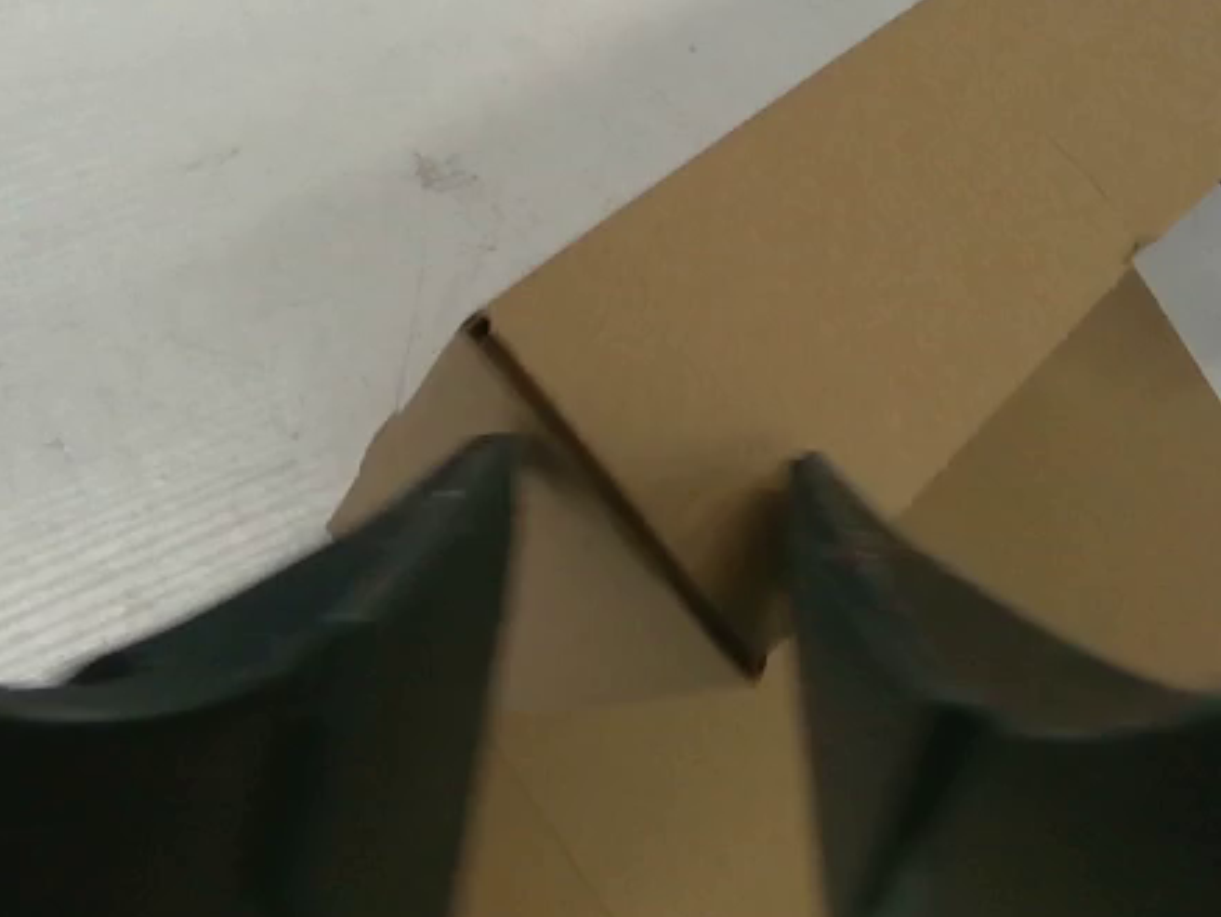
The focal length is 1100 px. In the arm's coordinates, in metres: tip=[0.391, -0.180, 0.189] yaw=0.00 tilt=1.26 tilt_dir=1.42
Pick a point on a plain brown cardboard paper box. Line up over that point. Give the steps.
Plain brown cardboard paper box: at (885, 282)
Where the gripper would land: (645, 470)
Offset right in the image ≈ 0.031 m
Offset up in the image ≈ 0.029 m
Image right, in the arm's axes = (cos(yaw), sin(yaw)) = (cos(0.00), sin(0.00)) = (1.000, 0.000)
Image up, in the arm's axes = (-sin(yaw), cos(yaw)) = (0.000, 1.000)
Move = offset right * image right + offset up * image up = 0.031 * (1.000, 0.000) + 0.029 * (0.000, 1.000) = (0.031, 0.029) m
Target = tip + move = (0.391, -0.180) + (0.031, 0.029) = (0.422, -0.151) m
Distance to move = sqrt(0.031^2 + 0.029^2) = 0.042 m
Already lined up (within 0.02 m)? 0.042 >= 0.02, so no
